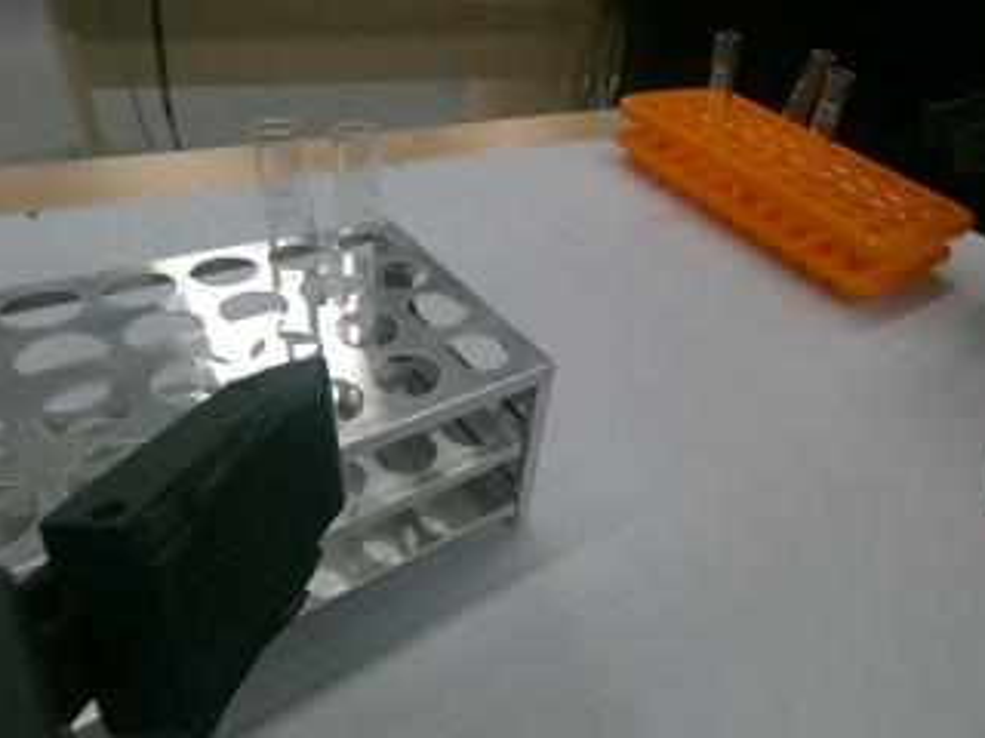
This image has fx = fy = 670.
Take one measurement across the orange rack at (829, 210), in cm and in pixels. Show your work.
Real size ≈ 24.6 cm
Edge pixels: (623, 105), (931, 267)
Size in the image = √((931 − 623)² + (267 − 105)²) = 348 px
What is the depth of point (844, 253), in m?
0.423
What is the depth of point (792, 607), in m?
0.236
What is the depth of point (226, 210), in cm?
36.9
